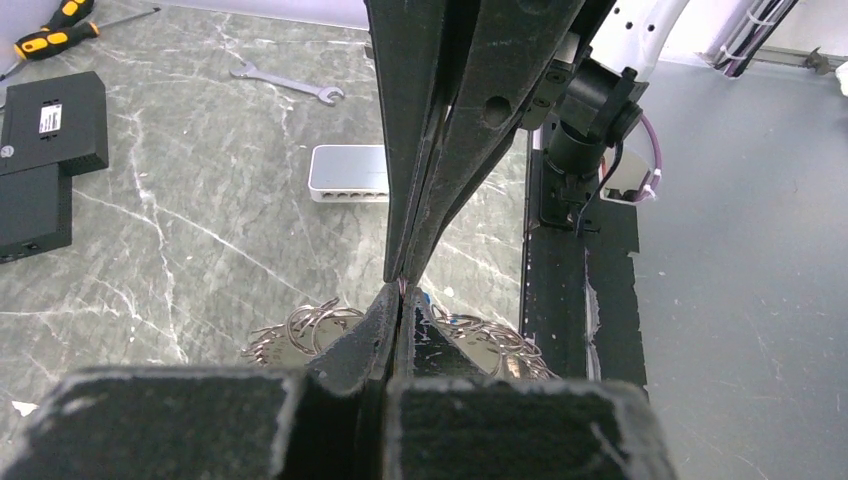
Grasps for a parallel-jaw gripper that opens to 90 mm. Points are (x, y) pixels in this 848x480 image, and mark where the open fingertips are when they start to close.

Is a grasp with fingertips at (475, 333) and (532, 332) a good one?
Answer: No

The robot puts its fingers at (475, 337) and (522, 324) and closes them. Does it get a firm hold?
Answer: No

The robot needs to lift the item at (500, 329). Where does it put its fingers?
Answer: [[492, 343], [502, 316]]

